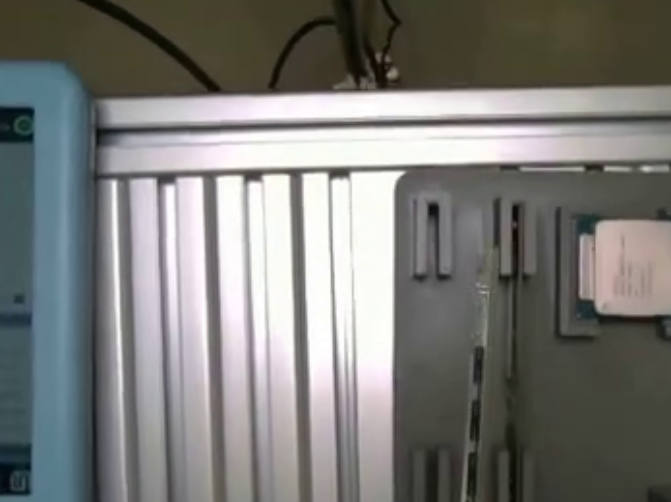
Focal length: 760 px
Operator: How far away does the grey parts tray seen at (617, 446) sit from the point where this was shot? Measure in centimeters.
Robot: 33 centimetres
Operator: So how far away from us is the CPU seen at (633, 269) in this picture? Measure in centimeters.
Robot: 32 centimetres
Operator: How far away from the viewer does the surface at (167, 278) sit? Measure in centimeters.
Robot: 36 centimetres
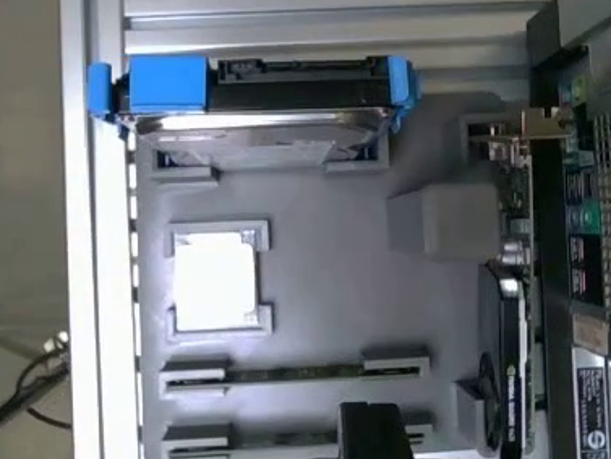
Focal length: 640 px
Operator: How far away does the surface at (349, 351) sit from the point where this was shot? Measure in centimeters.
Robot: 37 centimetres
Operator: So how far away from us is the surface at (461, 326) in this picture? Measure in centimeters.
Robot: 37 centimetres
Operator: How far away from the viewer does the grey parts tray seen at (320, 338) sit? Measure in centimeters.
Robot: 37 centimetres
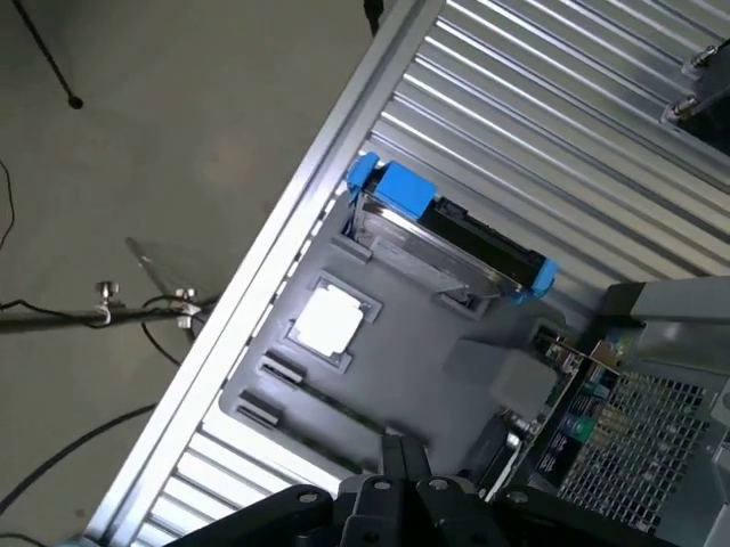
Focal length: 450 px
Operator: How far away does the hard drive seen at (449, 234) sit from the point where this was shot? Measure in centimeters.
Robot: 22 centimetres
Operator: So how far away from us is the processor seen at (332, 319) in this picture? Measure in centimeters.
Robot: 35 centimetres
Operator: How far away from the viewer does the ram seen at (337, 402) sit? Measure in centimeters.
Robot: 35 centimetres
